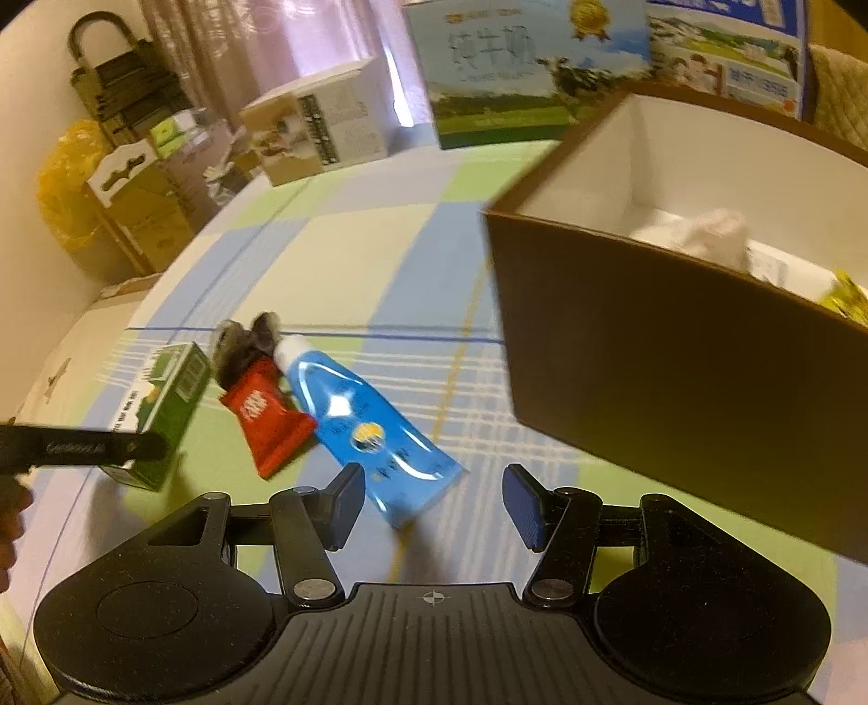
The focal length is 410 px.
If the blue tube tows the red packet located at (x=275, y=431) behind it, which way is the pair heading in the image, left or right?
right
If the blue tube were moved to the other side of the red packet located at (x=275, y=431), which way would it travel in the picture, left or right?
left
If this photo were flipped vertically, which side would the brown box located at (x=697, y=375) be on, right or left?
right
